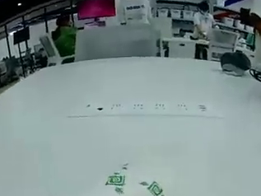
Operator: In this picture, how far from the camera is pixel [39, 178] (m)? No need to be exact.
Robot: 0.18 m
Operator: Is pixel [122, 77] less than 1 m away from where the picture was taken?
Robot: Yep
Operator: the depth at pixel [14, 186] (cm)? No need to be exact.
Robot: 17 cm
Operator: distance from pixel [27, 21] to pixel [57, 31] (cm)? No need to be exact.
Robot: 373 cm
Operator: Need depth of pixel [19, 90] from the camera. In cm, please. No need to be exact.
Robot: 58 cm
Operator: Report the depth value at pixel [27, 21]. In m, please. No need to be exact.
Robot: 4.34 m
